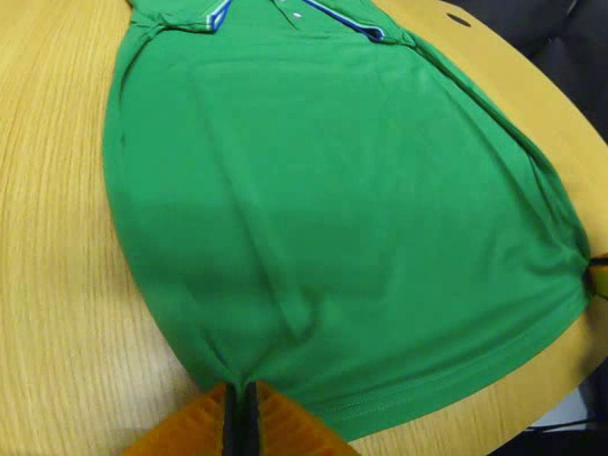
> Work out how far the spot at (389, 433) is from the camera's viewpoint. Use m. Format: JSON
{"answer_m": 0.14}
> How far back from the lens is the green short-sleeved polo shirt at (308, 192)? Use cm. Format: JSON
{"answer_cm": 20}
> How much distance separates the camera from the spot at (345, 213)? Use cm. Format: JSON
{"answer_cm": 20}
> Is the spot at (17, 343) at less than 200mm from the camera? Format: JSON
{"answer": true}
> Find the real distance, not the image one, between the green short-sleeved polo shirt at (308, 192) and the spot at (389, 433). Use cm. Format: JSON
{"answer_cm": 15}
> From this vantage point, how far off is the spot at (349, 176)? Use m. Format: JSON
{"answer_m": 0.22}
